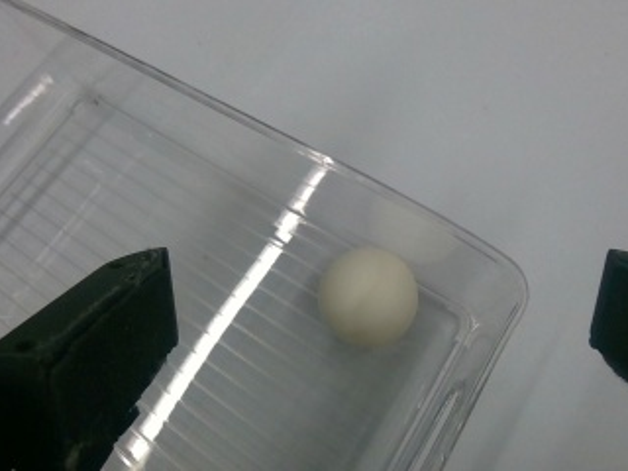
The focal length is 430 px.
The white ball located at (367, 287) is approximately 0.042 m in width.
